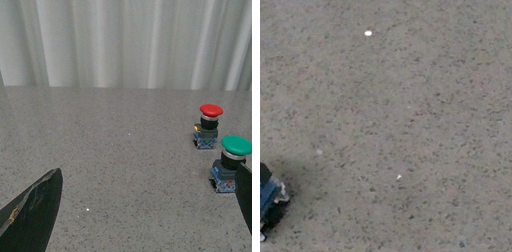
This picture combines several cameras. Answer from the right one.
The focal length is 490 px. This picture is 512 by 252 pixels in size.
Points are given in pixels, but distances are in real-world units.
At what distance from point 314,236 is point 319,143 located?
7.0 centimetres

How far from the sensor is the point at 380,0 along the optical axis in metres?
0.42

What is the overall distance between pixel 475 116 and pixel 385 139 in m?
0.06

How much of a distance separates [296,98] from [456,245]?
0.17 meters

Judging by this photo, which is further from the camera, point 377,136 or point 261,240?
point 377,136

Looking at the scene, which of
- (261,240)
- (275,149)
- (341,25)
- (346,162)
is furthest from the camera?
(341,25)

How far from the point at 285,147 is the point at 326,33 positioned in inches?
4.74

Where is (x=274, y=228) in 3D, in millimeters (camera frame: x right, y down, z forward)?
(-62, 58, 277)

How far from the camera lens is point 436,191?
0.27 meters

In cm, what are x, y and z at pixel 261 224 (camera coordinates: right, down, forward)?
(-6.7, 5.4, 27.1)

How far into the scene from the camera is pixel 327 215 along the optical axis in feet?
0.90

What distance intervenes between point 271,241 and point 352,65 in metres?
0.15

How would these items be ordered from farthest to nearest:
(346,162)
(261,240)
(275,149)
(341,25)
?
(341,25) → (275,149) → (346,162) → (261,240)

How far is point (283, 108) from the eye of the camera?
350 millimetres

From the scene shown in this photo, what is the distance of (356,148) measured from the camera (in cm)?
30.7

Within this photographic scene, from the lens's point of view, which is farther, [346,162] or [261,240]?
[346,162]

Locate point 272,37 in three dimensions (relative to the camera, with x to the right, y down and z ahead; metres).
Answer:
(-0.090, -0.070, 0.416)

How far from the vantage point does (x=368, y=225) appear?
264 millimetres

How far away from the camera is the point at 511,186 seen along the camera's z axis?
0.853ft

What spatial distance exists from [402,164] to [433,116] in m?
0.04

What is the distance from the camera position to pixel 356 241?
25.8cm

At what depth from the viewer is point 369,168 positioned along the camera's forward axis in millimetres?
293
